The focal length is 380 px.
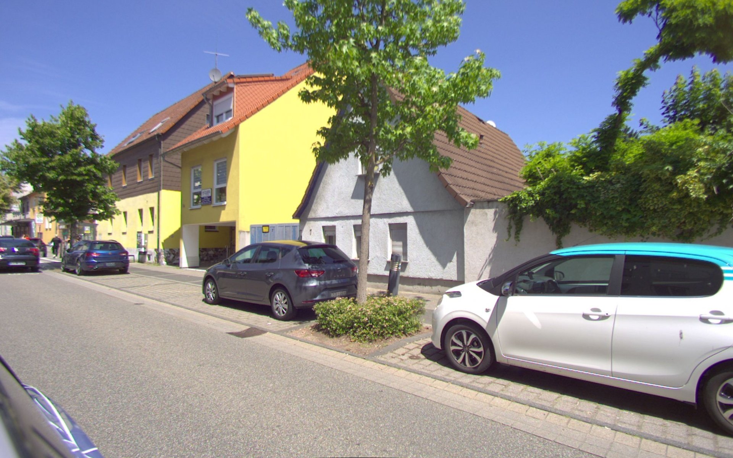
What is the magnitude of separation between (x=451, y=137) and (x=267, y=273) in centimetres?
411

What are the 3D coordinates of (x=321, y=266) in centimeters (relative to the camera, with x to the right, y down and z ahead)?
(-71, 69, 691)

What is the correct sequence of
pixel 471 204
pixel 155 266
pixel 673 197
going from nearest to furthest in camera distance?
pixel 673 197, pixel 471 204, pixel 155 266

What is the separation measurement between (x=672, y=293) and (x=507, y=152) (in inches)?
577

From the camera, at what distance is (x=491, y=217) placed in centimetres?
866

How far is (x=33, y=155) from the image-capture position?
16963 millimetres

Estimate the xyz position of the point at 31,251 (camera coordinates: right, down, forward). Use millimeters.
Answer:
(-13910, 982, 16115)

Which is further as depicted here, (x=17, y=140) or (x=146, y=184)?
(x=146, y=184)

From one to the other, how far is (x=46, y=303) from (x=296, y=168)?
10.8 m

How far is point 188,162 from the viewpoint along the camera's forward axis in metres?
18.6

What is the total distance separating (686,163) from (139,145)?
82.6 ft

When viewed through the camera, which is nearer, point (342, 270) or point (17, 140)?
point (342, 270)

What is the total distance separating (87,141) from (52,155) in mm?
1894

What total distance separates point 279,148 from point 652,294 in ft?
50.9

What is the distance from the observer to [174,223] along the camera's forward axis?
21299 mm

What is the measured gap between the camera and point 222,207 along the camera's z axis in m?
16.3

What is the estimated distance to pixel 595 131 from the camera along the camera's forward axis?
25.5ft

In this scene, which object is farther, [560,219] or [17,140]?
[17,140]

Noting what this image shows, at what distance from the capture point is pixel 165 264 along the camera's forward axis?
20.8 meters

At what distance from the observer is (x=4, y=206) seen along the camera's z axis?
46.9m

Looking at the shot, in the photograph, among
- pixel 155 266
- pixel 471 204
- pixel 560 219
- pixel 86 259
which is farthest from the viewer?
pixel 155 266

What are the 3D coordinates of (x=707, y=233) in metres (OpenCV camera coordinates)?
(5.56, 0.09, 6.11)

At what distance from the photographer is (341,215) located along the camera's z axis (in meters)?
11.9
